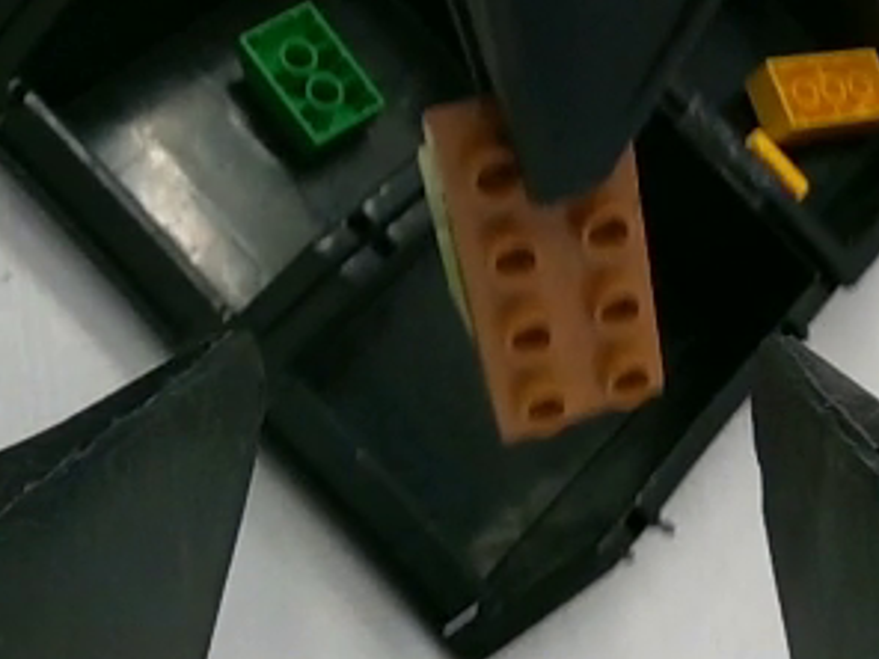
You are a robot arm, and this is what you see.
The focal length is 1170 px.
Q: To switch this shot from landscape to portrait, suppose you rotate it a quarter turn to the left, counterclockwise. Would the green brick near (319, 96) then sit above or below the orange brick near (556, 280)?
A: below
Q: With fake shallow focus locked on the nearest part of the scene, which of the green brick near (319, 96) or the orange brick near (556, 280) would look softer?
A: the green brick
Q: If a scanner bar swept this photo starting at its right side, which would it pass over later, the green brick near (319, 96) or the orange brick near (556, 280)?
A: the green brick
